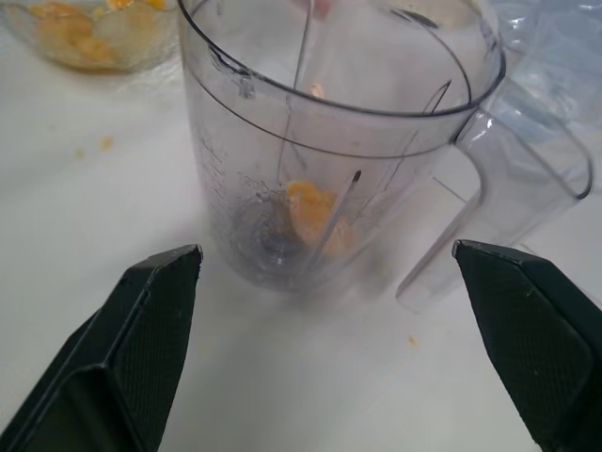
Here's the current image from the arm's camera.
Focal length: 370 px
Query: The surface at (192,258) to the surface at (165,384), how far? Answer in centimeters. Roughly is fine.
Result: Best guess: 3 cm.
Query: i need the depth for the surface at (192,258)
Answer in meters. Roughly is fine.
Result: Looks like 0.09 m.
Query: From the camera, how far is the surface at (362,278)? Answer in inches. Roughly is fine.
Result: 10 in or so.
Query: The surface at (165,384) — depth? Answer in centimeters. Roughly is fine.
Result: It's 7 cm away.
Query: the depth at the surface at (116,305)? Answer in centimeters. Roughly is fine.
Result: Close to 6 cm.
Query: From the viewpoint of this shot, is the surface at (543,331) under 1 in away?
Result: nope
